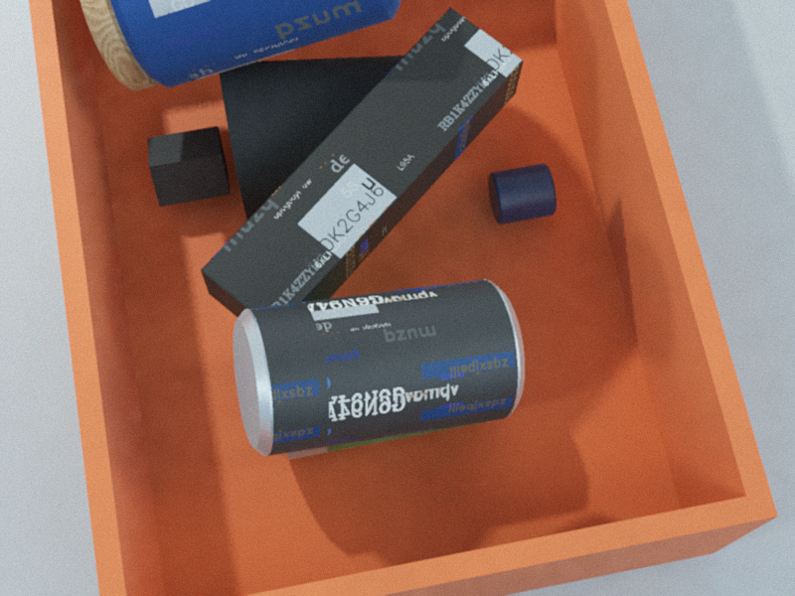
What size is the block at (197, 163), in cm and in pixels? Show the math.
Actual span ≈ 4.1 cm
Edge pixels: (151, 172), (224, 159)
Span in the image = √((224 - 151)² + (172 - 159)²) = 74 px
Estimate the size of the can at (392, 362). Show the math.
Actual span ≈ 13.0 cm
Edge pixels: (237, 385), (522, 344)
Span in the image = √((522 - 237)² + (385 - 344)²) = 288 px
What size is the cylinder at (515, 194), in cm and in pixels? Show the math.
Actual span ≈ 3.7 cm
Edge pixels: (489, 199), (554, 188)
Span in the image = √((554 - 489)² + (199 - 188)²) = 66 px
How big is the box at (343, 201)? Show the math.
Actual span ≈ 19.2 cm
Edge pixels: (235, 315), (496, 41)
Span in the image = √((496 - 235)² + (315 - 41)²) = 378 px
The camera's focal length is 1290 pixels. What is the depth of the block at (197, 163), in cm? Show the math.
Distance = focal length × actual span / span in the image = 1290 × 4.1 / 74 = 71.5 cm
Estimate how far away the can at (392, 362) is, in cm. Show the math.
Distance = focal length × actual span / span in the image = 1290 × 13.0 / 288 = 58.2 cm
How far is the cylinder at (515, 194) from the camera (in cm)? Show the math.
Distance = focal length × actual span / span in the image = 1290 × 3.7 / 66 = 72.3 cm
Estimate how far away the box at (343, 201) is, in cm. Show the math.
Distance = focal length × actual span / span in the image = 1290 × 19.2 / 378 = 65.5 cm
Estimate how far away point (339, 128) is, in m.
0.638
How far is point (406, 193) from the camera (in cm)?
63.5
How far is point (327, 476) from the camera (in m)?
0.696
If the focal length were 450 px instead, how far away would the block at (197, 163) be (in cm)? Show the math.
Distance = focal length × actual span / span in the image = 450 × 4.1 / 74 = 24.9 cm
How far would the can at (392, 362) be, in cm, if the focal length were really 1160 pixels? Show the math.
Distance = focal length × actual span / span in the image = 1160 × 13.0 / 288 = 52.4 cm
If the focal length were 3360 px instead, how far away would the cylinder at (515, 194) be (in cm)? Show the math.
Distance = focal length × actual span / span in the image = 3360 × 3.7 / 66 = 188.4 cm
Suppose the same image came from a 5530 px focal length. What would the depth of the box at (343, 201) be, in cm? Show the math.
Distance = focal length × actual span / span in the image = 5530 × 19.2 / 378 = 280.9 cm
